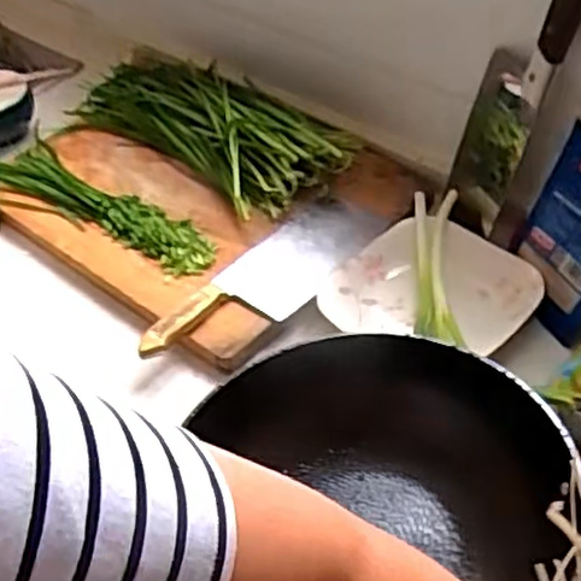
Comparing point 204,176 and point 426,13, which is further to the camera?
point 204,176

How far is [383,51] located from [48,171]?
42.5 centimetres

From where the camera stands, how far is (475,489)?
0.680m

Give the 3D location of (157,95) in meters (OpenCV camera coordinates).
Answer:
(-0.161, -0.228, 1.053)

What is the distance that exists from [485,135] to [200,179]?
34.4 cm

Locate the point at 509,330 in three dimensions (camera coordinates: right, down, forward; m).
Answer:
(0.220, 0.043, 0.783)

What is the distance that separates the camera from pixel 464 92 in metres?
0.906

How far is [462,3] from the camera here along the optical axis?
855mm

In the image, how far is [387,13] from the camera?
91.2 centimetres

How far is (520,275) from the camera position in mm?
816

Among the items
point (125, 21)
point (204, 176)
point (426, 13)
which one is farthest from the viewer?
point (125, 21)

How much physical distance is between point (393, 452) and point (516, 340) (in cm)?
19.1

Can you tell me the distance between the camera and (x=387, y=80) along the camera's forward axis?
0.959 m

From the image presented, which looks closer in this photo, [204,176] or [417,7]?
[417,7]

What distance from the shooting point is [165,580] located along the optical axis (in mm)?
244

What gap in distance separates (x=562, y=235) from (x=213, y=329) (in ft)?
1.195

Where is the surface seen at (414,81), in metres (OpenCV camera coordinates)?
(0.141, -0.223, 0.935)

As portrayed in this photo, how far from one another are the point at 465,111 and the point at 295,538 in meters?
0.724

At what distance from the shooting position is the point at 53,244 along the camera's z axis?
94.4 cm

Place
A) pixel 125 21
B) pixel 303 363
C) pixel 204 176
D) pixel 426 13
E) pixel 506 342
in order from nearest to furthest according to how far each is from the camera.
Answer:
pixel 303 363
pixel 506 342
pixel 426 13
pixel 204 176
pixel 125 21

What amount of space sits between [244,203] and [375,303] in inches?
7.60

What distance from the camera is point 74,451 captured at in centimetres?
23.2

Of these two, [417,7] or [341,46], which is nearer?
[417,7]
